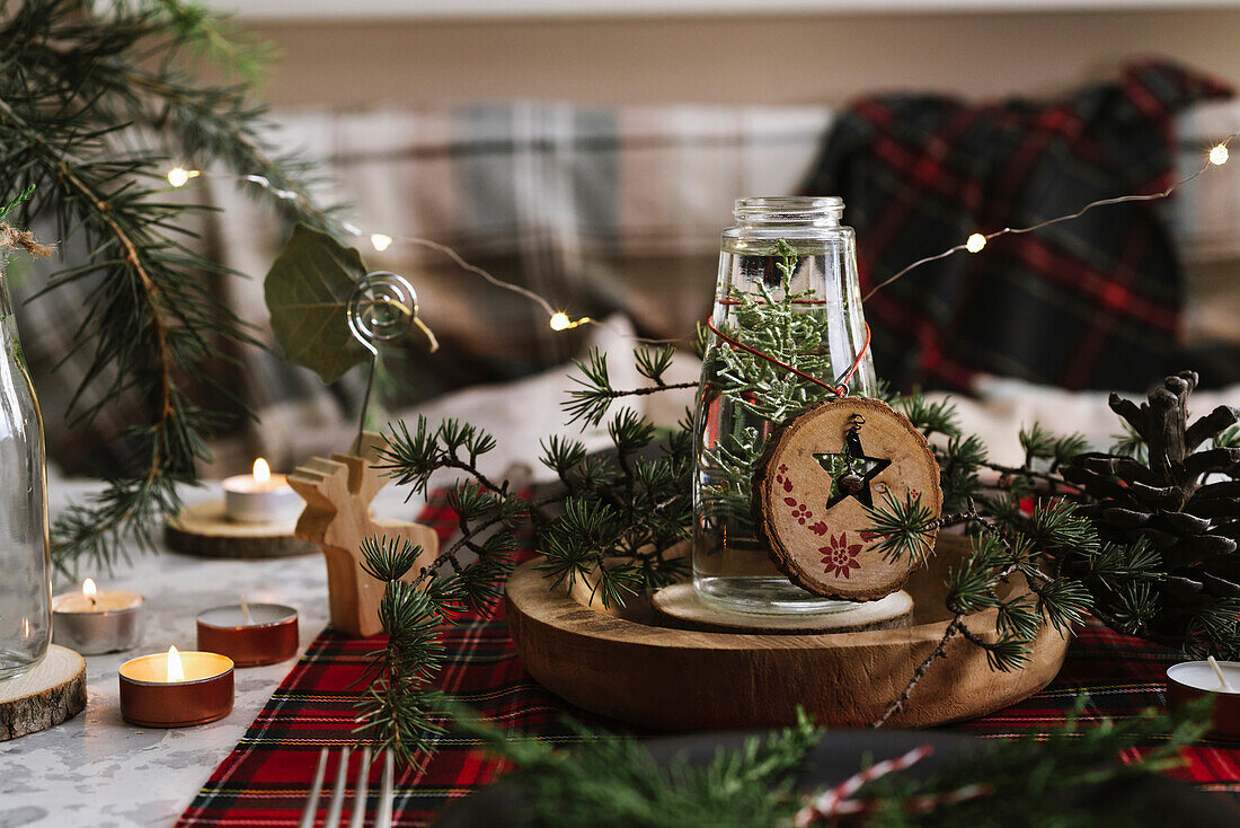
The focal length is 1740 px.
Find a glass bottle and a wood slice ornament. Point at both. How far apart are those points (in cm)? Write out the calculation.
Glass bottle: pixel (756, 394), depth ≈ 65.6 cm
Wood slice ornament: pixel (839, 494), depth ≈ 63.1 cm
Difference in the image plane ≈ 4.6 cm
Depth difference = 65.6 − 63.1 = 2.5 cm
Total distance = √(difference in the image plane² + depth difference²) = √(4.6² + 2.5²) = 5.2 cm
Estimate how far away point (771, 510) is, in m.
0.63
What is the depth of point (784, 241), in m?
0.66
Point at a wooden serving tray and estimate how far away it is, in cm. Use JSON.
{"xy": [764, 664], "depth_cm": 59.3}
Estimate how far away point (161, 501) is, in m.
0.85
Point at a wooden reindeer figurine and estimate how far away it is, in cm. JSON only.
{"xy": [348, 527], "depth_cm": 73.7}
